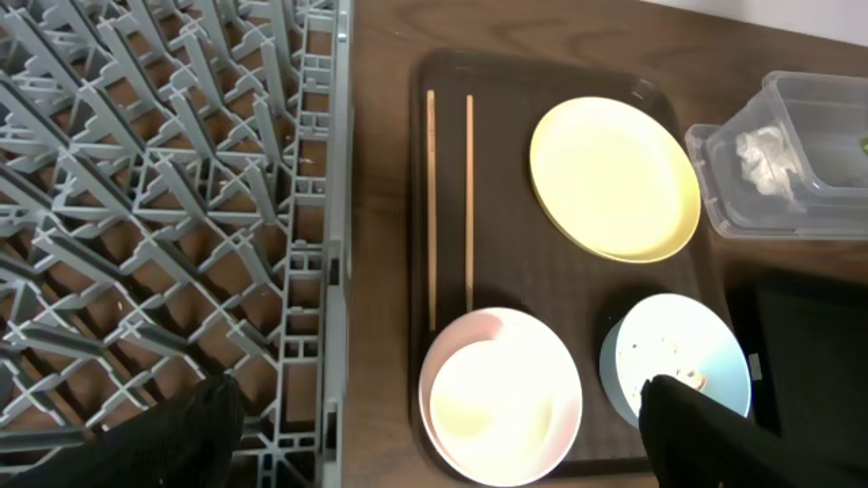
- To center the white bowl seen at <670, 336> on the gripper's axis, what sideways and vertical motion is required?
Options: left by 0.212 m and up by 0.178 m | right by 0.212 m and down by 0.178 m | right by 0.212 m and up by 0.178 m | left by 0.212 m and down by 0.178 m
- right by 0.212 m and down by 0.178 m
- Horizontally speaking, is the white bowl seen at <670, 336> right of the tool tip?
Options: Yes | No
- Yes
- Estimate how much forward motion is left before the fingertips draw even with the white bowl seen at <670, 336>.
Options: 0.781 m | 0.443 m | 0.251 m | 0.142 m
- 0.251 m
